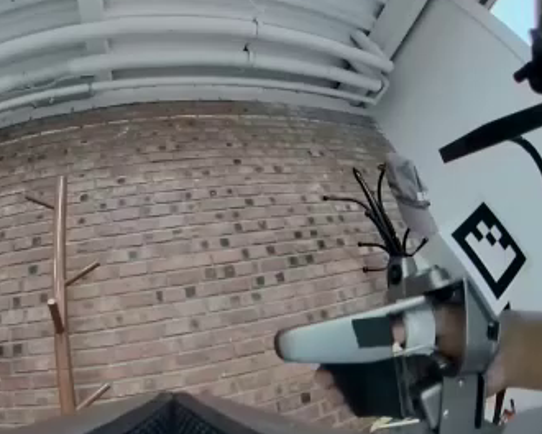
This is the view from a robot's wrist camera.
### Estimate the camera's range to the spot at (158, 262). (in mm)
809 mm.

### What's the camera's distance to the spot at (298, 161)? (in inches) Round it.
55 in.

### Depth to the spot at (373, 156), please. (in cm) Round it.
177 cm.

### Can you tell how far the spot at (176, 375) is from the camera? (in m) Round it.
0.64 m.

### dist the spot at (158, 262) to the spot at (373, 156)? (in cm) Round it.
156 cm.

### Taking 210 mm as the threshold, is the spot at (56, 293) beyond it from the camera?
Yes.

